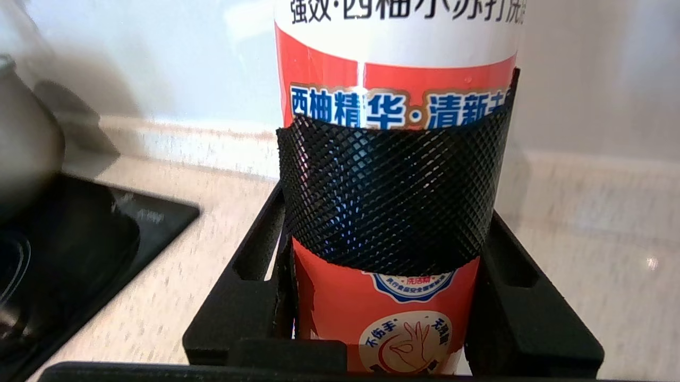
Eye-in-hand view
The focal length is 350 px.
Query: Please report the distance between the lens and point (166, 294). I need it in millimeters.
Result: approx. 218 mm
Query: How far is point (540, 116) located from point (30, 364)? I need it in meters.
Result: approx. 0.328 m
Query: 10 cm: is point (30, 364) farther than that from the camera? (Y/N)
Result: Y
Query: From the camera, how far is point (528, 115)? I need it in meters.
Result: approx. 0.213 m
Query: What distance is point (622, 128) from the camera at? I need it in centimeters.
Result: approx. 19.3 cm
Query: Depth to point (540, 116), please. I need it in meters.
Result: approx. 0.211 m
